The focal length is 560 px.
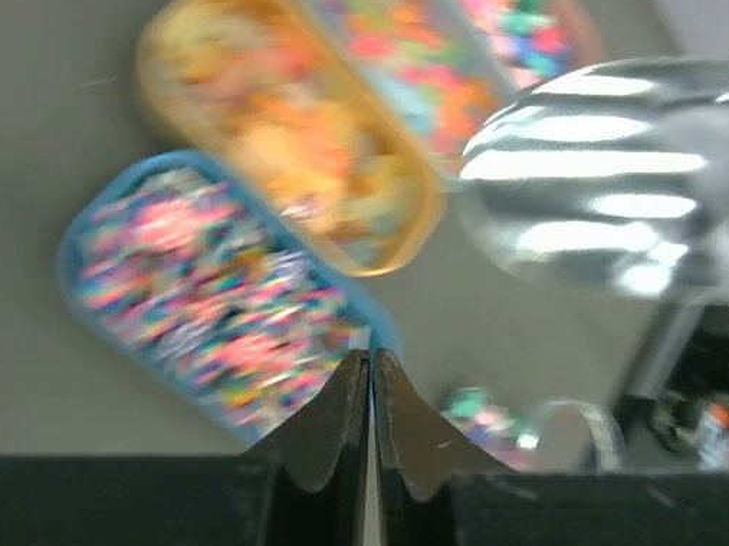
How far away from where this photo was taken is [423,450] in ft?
0.263

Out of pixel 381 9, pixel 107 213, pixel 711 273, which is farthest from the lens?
pixel 381 9

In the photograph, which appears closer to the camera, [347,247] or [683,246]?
[683,246]

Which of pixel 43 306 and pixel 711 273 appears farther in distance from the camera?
pixel 43 306

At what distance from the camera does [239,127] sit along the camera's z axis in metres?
0.337

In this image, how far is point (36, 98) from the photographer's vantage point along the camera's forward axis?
297 mm

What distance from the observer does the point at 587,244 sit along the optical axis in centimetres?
14.2

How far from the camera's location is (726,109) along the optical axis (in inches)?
5.12

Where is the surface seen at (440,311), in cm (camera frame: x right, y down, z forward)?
(5.7, 2.9, 41.9)

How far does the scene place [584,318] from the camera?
499 mm

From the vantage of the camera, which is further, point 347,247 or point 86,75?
point 347,247

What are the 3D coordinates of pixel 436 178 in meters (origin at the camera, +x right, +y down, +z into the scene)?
(0.048, -0.062, 0.377)

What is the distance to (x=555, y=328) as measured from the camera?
0.479m

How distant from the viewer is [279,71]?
348 mm

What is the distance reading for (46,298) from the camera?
0.291 metres

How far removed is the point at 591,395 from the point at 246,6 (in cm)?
41.4

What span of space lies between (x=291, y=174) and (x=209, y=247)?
0.080 metres

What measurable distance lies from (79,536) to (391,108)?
13.90 inches

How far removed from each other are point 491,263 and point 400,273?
8.7 cm

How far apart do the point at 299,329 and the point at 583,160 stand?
0.228 meters

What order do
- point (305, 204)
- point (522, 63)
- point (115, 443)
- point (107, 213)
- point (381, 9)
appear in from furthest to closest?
point (522, 63) → point (381, 9) → point (305, 204) → point (115, 443) → point (107, 213)

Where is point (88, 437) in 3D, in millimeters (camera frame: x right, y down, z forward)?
(-147, 88, 295)

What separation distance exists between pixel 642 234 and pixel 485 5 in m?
0.361
